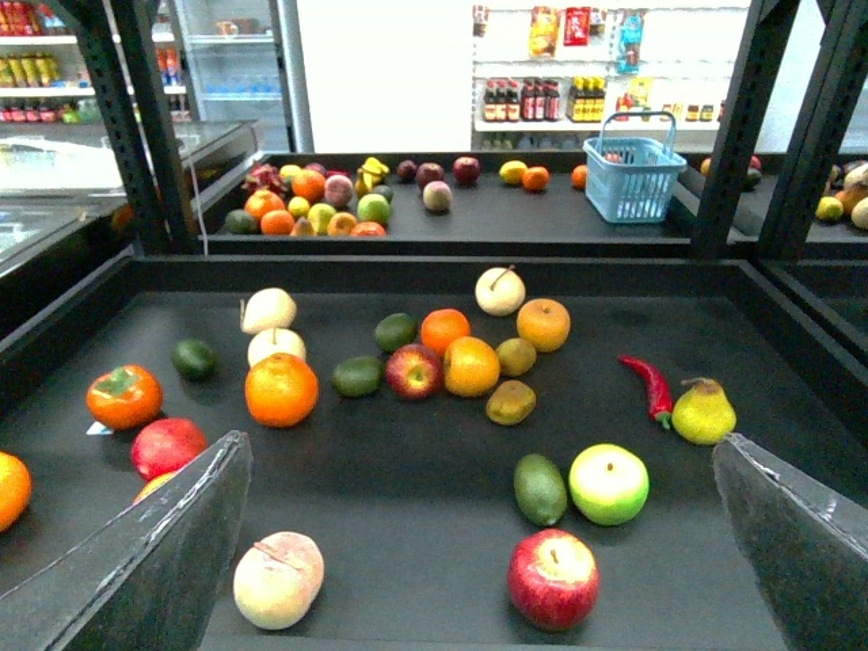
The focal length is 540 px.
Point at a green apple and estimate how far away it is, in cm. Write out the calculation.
Pixel: (609, 484)
Opposite edges: (579, 454), (638, 513)
Size in pixels = √((638 − 579)² + (513 − 454)²) = 83 px
Actual size ≈ 8.6 cm
Distance = focal length × actual size / size in pixels = 540 × 8.6 / 83 = 56.0 cm
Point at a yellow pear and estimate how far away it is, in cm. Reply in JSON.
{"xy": [704, 412], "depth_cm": 68.0}
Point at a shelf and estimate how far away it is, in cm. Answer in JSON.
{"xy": [407, 529], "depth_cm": 59.4}
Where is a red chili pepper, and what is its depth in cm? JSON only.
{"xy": [659, 396], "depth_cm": 75.6}
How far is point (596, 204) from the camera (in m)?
1.529
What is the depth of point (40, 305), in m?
0.913
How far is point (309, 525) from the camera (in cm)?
59.9
